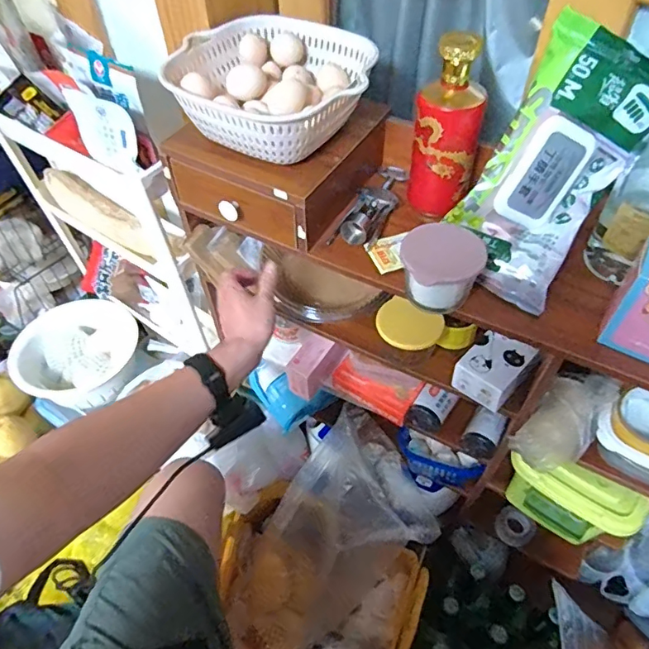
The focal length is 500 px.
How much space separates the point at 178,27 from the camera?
701 millimetres

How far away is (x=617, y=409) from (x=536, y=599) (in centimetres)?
52.4

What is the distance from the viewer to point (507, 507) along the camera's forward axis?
1.01 meters

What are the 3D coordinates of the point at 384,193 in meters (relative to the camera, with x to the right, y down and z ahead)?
(0.085, -0.187, 0.716)

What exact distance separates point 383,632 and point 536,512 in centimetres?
45.1

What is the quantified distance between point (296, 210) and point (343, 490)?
0.52m

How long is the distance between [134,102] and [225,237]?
0.750 ft

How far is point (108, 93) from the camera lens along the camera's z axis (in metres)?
0.71

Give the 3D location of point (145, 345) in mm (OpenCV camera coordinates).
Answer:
(-395, 45, 1113)

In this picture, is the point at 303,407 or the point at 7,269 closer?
the point at 303,407

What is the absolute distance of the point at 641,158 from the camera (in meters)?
0.56

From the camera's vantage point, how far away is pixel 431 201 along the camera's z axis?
673 millimetres

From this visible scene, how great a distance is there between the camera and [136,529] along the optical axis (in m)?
0.66

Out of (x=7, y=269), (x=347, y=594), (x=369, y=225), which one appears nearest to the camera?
(x=369, y=225)

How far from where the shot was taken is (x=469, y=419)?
0.83m

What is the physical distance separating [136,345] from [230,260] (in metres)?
0.46

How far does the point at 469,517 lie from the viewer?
1054mm

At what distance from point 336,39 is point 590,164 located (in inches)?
14.48

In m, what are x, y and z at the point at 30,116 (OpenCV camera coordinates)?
(-0.447, -0.317, 0.767)

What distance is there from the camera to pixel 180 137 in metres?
0.67

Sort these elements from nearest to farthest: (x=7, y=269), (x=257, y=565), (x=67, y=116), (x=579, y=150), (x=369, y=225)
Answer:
(x=579, y=150)
(x=369, y=225)
(x=67, y=116)
(x=257, y=565)
(x=7, y=269)

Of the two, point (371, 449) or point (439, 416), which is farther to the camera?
point (371, 449)

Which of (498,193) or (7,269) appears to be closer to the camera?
(498,193)
